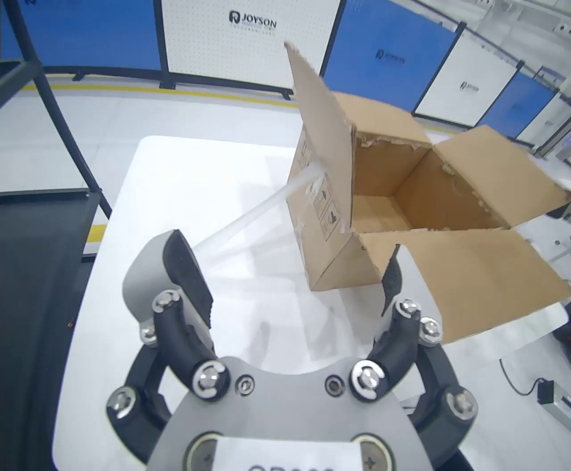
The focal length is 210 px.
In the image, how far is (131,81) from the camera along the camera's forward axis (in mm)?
1853

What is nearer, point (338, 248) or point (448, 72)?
point (338, 248)

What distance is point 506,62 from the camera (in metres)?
2.32

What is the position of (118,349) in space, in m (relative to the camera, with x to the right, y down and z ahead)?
(-0.209, 0.138, 0.247)

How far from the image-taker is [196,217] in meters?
0.39

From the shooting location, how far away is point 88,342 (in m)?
0.24

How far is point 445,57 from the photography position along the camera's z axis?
2232mm

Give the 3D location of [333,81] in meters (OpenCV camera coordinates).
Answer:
(0.467, -1.677, 2.252)

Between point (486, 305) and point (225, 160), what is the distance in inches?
20.77

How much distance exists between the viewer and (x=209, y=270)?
34.0cm

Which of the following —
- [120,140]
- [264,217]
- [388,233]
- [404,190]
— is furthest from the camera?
[120,140]

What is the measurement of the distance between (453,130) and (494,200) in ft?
11.99

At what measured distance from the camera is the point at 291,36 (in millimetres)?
1849

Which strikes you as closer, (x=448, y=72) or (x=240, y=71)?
(x=240, y=71)

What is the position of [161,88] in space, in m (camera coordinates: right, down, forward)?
(-1.201, -1.374, 1.889)

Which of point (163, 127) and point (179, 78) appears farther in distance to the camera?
point (179, 78)

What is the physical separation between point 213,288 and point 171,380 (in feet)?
0.41

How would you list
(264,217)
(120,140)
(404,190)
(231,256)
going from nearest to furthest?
(231,256) → (264,217) → (404,190) → (120,140)

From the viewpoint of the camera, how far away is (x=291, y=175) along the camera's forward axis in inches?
16.70

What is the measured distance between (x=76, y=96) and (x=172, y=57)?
2.736 feet

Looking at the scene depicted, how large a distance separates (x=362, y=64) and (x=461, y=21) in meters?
1.19

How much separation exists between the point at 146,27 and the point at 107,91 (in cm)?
61.5

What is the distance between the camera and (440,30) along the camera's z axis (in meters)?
2.00
